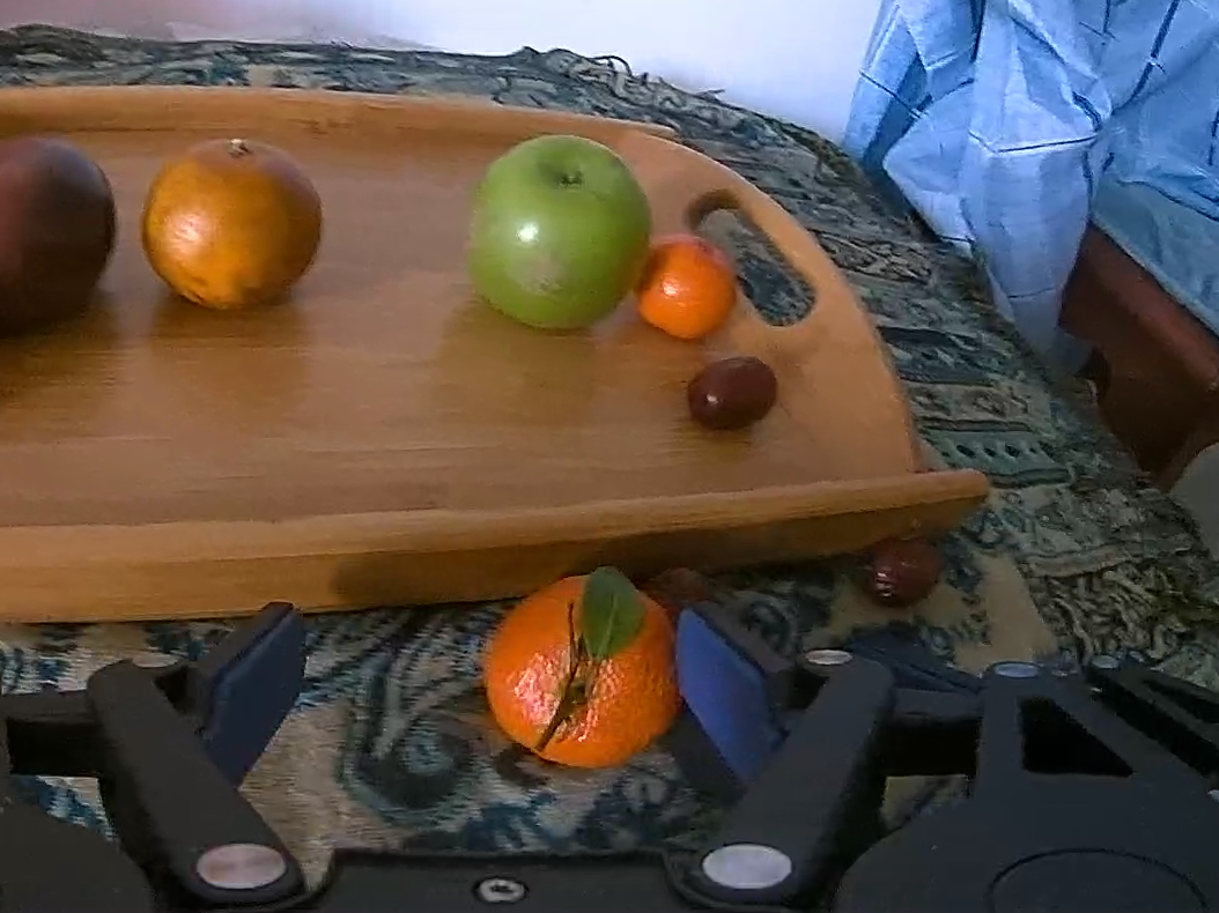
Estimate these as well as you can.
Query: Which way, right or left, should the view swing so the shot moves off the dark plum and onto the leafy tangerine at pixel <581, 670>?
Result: Right.
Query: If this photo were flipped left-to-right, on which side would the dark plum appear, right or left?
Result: Right.
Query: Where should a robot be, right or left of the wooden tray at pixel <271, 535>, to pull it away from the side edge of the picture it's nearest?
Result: Right.
